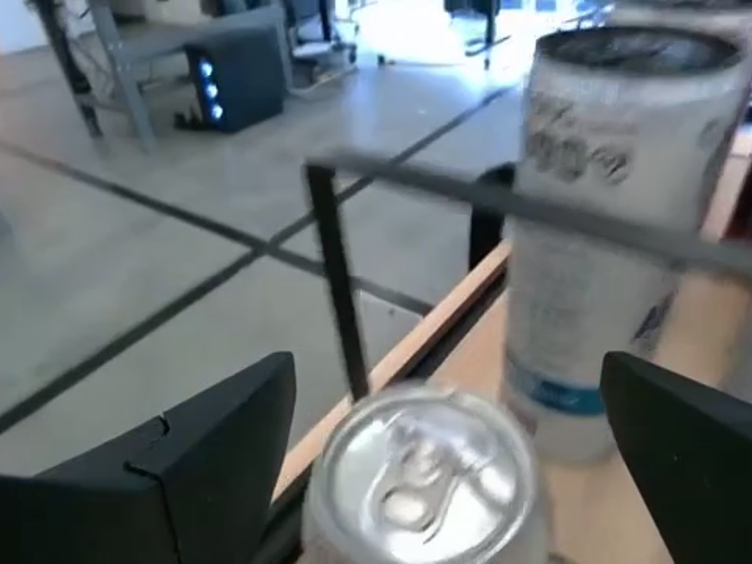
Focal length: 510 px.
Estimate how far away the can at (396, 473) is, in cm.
12.6
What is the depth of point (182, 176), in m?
2.439
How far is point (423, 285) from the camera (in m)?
1.550
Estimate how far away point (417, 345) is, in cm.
30.0
